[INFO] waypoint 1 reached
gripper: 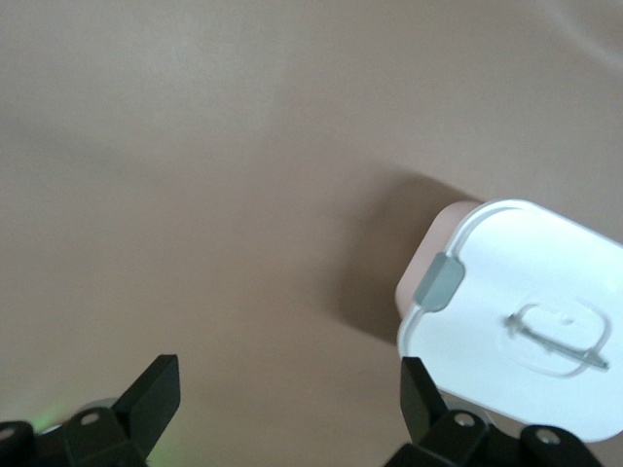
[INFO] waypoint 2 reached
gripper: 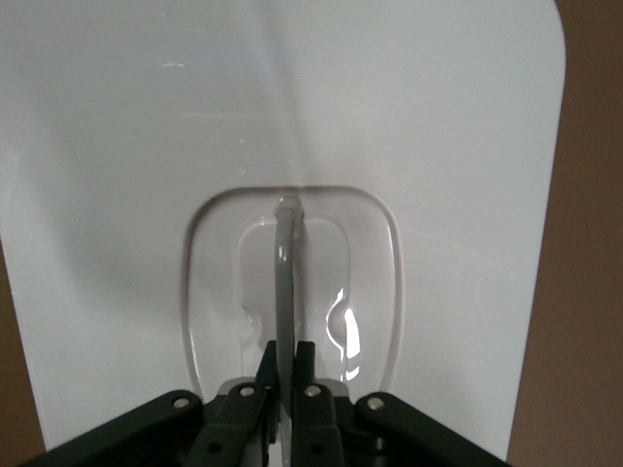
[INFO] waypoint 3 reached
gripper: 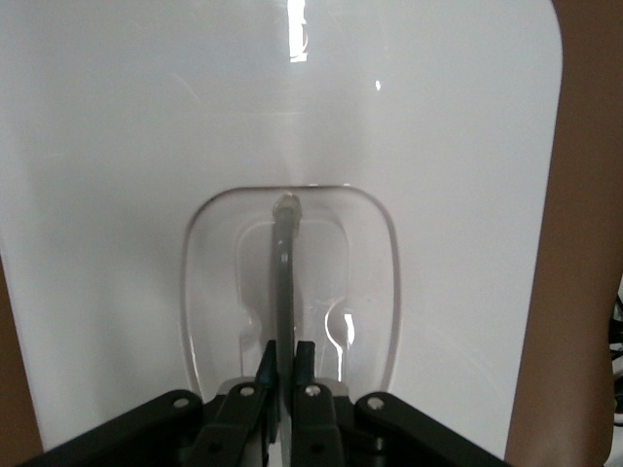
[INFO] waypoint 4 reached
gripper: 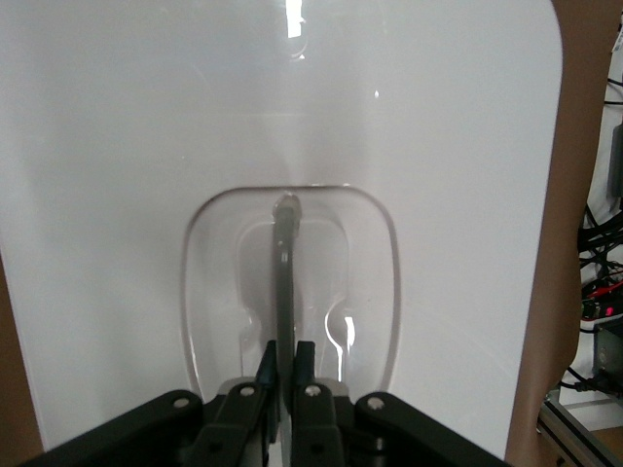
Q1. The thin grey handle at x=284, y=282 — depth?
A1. 15.0 centimetres.

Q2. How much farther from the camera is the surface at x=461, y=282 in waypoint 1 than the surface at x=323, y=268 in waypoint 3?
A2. 22.7 centimetres.

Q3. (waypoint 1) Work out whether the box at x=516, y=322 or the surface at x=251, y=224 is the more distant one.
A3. The surface at x=251, y=224.

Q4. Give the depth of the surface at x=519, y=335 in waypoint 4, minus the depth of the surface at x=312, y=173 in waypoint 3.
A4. 4.0 centimetres.

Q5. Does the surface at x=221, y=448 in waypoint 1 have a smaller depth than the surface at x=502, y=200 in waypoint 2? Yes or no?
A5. No.

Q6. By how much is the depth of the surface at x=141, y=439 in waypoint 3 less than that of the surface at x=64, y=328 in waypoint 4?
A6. 12.8 centimetres.

